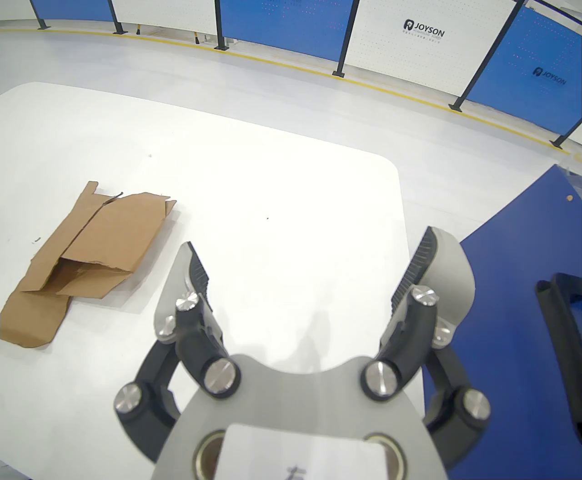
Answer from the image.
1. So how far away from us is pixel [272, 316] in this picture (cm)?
26.1 centimeters
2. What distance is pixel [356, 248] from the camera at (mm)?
343 millimeters
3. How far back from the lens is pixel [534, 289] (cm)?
21.1 centimeters
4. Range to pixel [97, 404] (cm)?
18.2 centimeters
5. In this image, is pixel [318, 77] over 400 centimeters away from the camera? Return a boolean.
False
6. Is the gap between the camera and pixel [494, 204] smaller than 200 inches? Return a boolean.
True
